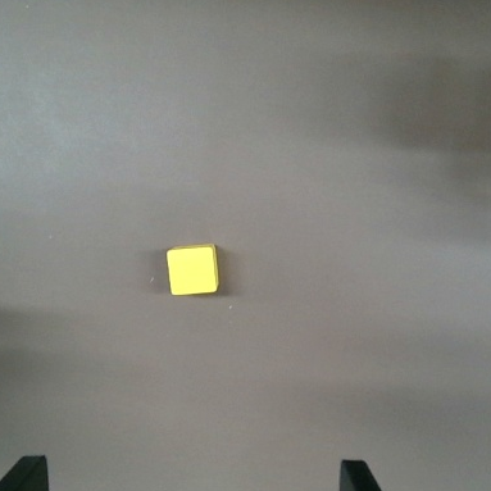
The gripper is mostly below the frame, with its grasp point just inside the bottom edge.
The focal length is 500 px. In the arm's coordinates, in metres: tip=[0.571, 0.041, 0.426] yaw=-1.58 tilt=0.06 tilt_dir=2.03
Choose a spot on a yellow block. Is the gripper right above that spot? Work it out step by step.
Yellow block: pixel (191, 268)
Where the gripper would land: (238, 290)
Offset right in the image ~ -0.048 m
Offset up in the image ~ 0.031 m
Image right, in the arm's axes = (cos(yaw), sin(yaw)) = (cos(-1.58), sin(-1.58)) = (-0.009, -1.000)
Image up, in the arm's axes = (-sin(yaw), cos(yaw)) = (1.000, -0.009)
Move = offset right * image right + offset up * image up = -0.048 * (-0.009, -1.000) + 0.031 * (1.000, -0.009) = (0.031, 0.048) m
Target = tip + move = (0.571, 0.041) + (0.031, 0.048) = (0.602, 0.089) m
Distance to move = sqrt(0.031**2 + 0.048**2) = 0.057 m
Lined up (within 0.02 m)? 0.057 >= 0.02, so no
